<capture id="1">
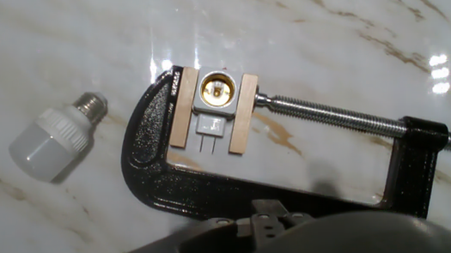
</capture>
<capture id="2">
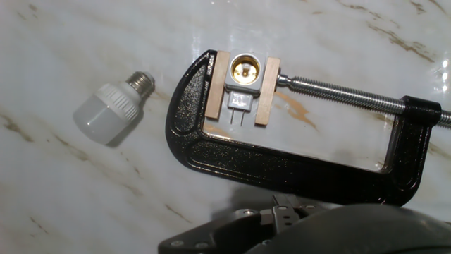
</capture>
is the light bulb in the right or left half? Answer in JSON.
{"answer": "left"}
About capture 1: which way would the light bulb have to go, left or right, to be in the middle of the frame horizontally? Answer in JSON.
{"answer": "right"}
